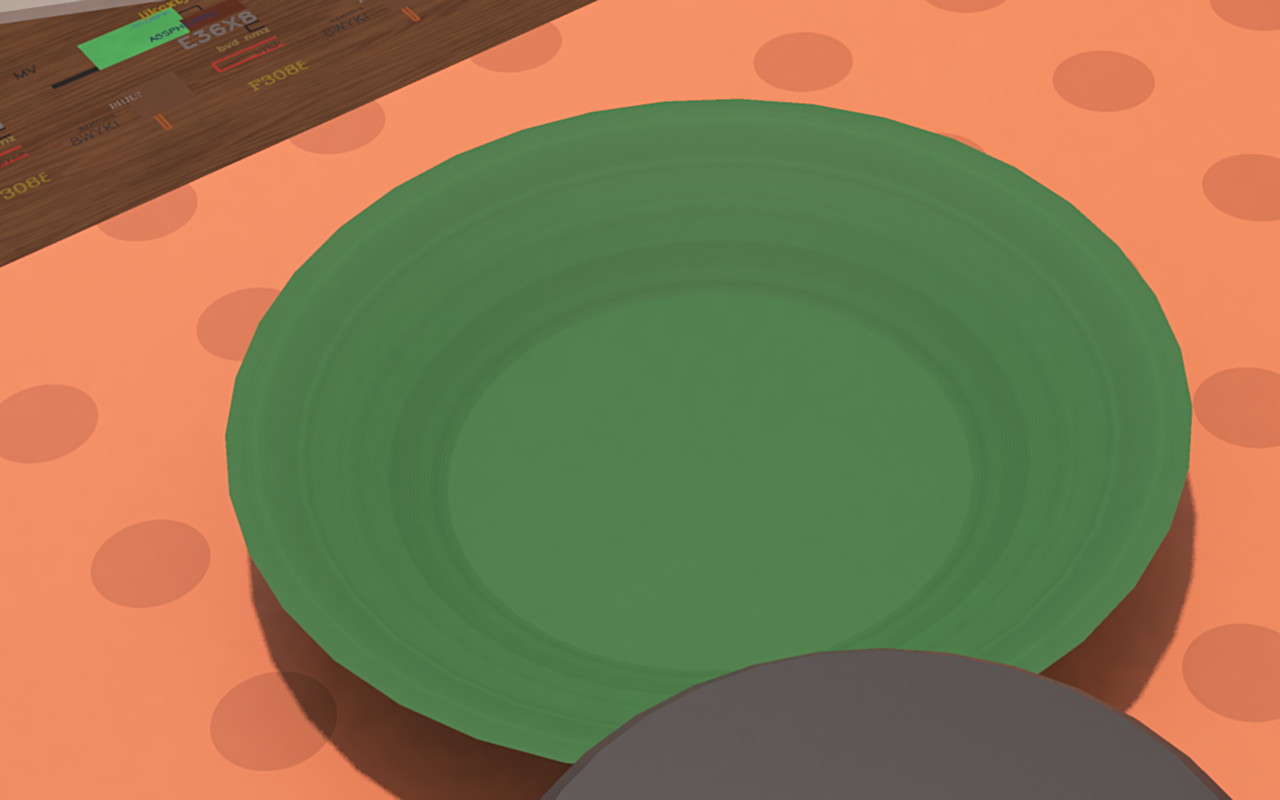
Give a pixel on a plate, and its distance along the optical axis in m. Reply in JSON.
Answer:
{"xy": [701, 416], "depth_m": 0.436}

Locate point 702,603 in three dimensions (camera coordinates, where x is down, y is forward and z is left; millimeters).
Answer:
(31, 406, -10)

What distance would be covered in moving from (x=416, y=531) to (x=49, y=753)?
0.215 feet

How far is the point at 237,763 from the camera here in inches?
15.48

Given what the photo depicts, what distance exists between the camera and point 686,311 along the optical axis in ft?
1.491

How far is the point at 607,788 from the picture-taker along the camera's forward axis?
210 mm

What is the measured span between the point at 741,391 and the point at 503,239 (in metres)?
0.051

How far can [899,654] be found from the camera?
0.715 feet

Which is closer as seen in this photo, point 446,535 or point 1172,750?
point 1172,750

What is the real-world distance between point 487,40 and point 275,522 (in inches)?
67.20

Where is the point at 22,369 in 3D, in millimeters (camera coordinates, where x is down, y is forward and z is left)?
(-5, 459, 108)

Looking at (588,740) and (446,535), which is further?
(446,535)

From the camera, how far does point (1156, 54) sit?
19.94 inches

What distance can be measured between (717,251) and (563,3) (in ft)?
5.506

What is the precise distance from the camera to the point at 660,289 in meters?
0.458

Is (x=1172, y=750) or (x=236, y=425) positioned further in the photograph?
(x=236, y=425)

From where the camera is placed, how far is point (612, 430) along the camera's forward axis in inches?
17.10

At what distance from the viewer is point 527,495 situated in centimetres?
42.5
